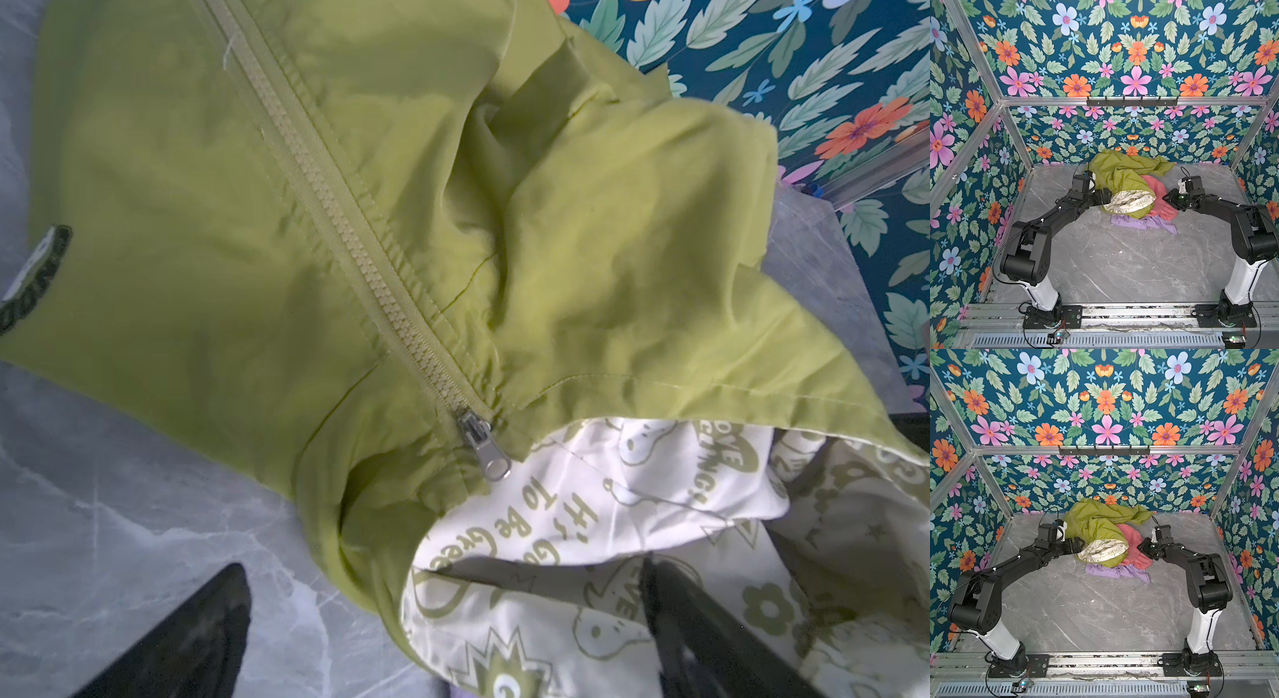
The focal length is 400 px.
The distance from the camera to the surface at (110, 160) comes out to 13.6 cm.
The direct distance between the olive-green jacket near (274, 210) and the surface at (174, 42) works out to 7.0 cm.
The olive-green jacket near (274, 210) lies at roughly 15.0 cm from the camera.
